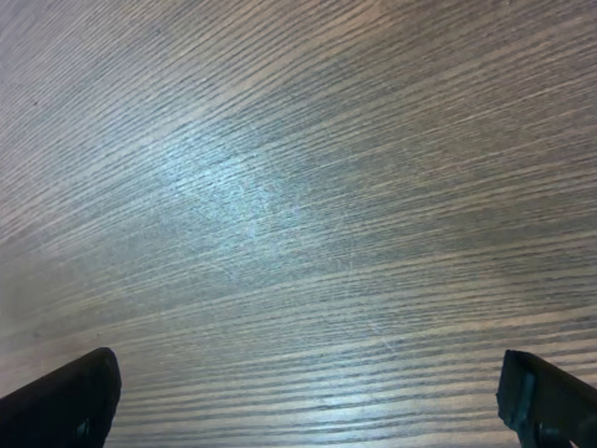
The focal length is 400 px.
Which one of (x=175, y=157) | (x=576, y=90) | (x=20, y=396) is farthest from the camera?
(x=175, y=157)

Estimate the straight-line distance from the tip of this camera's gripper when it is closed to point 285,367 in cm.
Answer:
11.5

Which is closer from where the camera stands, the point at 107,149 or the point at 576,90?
the point at 576,90

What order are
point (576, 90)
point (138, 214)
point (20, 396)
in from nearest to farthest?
point (20, 396) < point (576, 90) < point (138, 214)

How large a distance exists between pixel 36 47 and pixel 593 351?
1.040 ft

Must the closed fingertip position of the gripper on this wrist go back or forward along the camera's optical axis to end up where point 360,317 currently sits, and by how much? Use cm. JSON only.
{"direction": "forward", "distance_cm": 8.4}

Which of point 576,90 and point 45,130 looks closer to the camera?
point 576,90

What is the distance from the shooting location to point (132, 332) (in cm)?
25.2

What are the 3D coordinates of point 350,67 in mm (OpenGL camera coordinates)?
(21, 62, -159)

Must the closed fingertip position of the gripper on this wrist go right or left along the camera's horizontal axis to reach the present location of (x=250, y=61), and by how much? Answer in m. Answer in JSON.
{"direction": "left", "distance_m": 0.025}

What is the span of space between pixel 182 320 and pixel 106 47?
0.501 ft

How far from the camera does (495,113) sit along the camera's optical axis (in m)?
0.14

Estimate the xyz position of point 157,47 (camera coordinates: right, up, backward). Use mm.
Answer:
(-70, 87, -201)

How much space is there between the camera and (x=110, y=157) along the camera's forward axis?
0.23m

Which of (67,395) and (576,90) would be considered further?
(576,90)

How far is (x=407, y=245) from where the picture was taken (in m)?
0.16

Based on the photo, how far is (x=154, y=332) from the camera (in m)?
0.24

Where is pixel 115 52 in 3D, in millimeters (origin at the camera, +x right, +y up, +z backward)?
(-96, 90, -215)

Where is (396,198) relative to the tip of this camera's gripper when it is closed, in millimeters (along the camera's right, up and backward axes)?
(35, 45, -66)

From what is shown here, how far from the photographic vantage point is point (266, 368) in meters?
0.21

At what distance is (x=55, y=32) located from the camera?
232mm

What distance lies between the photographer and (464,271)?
154 millimetres

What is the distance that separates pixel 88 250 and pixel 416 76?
21.7 cm

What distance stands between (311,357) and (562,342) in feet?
0.35

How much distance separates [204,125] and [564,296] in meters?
0.17

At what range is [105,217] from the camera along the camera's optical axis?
0.24 metres

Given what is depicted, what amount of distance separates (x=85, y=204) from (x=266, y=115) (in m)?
0.14
